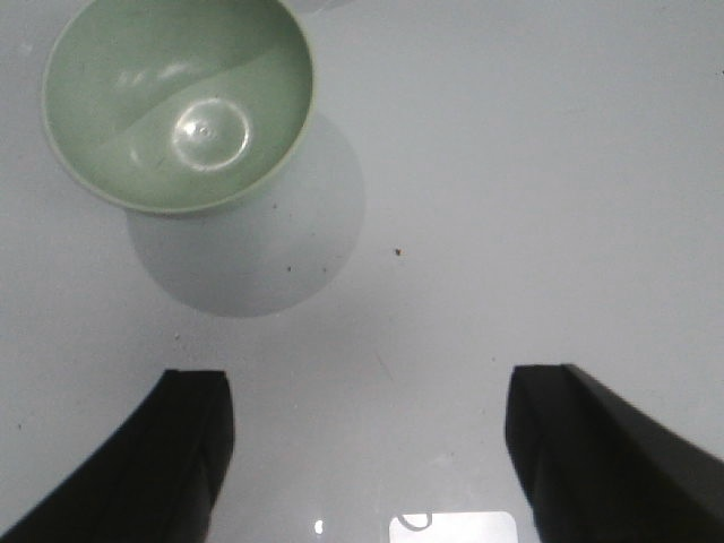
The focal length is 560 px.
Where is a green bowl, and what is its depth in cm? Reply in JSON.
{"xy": [177, 101], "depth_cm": 34.7}
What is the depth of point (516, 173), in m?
0.343
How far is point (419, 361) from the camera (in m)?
0.311
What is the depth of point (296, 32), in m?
0.297
